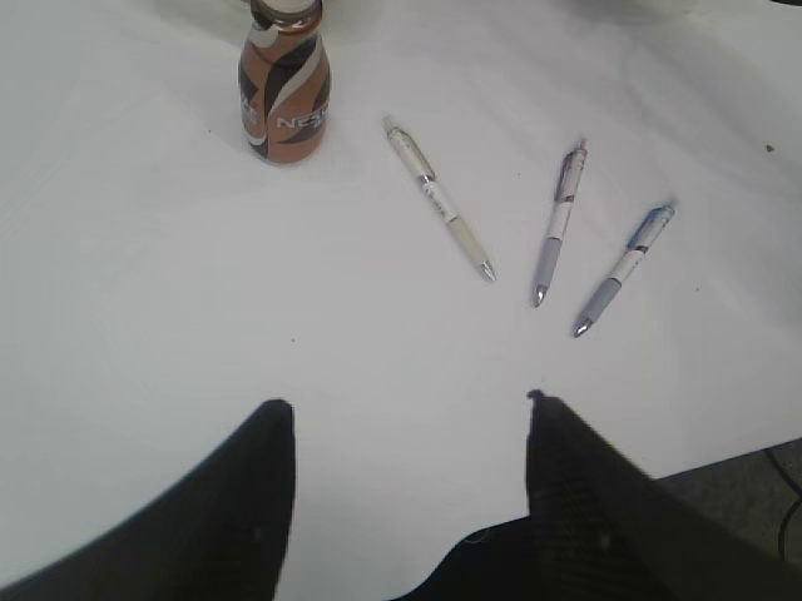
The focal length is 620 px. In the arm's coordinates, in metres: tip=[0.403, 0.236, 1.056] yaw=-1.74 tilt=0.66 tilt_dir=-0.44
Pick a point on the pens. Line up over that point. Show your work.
Pens: pixel (440, 202)
Spot straight below the gripper: (310, 446)
Error right in the image ≈ 0.086 m
Error up in the image ≈ 0.176 m
Image right, in the arm's axes = (cos(yaw), sin(yaw)) = (cos(-1.74), sin(-1.74)) = (-0.168, -0.986)
Image up, in the arm's axes = (-sin(yaw), cos(yaw)) = (0.986, -0.168)
Move = error right × image right + error up × image up = 0.086 × (-0.168, -0.986) + 0.176 × (0.986, -0.168) = (0.159, -0.114) m
Target = tip + move = (0.403, 0.236) + (0.159, -0.114) = (0.562, 0.122) m
Length of the move = √(0.159² + (-0.114)²) = 0.196 m
Lined up to begin with (within 0.02 m)? 0.196 ≥ 0.02, so no
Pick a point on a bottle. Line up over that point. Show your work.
Bottle: pixel (285, 82)
Spot straight below the gripper: (310, 446)
Error right in the image ≈ -0.032 m
Error up in the image ≈ 0.203 m
Image right, in the arm's axes = (cos(yaw), sin(yaw)) = (cos(-1.74), sin(-1.74)) = (-0.168, -0.986)
Image up, in the arm's axes = (-sin(yaw), cos(yaw)) = (0.986, -0.168)
Move = error right × image right + error up × image up = -0.032 × (-0.168, -0.986) + 0.203 × (0.986, -0.168) = (0.206, -0.003) m
Target = tip + move = (0.403, 0.236) + (0.206, -0.003) = (0.609, 0.233) m
Length of the move = √(0.206² + (-0.003)²) = 0.206 m
Lined up to begin with (within 0.02 m)? 0.206 ≥ 0.02, so no
